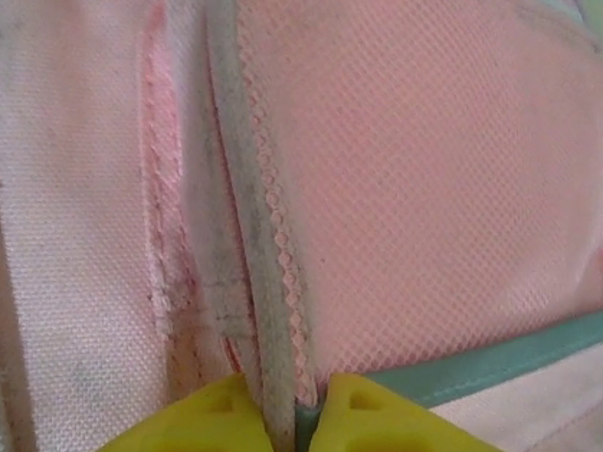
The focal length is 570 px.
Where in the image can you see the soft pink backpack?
(441, 141)

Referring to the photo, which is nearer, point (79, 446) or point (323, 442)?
point (323, 442)

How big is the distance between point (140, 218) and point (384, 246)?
51mm

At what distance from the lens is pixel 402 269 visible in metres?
0.121

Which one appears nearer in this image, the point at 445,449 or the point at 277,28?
the point at 445,449

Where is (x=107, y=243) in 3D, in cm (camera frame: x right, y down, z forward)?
(-3.9, 0.4, 11.3)

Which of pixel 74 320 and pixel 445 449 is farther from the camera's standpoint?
pixel 74 320

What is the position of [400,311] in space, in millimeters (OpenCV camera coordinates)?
(20, 18, 119)

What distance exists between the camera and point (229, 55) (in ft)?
0.308

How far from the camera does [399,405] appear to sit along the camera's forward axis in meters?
0.081

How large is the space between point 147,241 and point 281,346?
45 mm

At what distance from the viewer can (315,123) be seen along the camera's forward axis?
0.350 feet

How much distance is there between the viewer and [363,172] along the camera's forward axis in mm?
115

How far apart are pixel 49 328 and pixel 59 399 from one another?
1.3 centimetres

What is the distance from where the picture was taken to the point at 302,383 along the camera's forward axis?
87 millimetres

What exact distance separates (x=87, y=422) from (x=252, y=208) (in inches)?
2.10

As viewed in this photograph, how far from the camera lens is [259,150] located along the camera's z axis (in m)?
0.093

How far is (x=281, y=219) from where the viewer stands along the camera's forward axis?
92mm
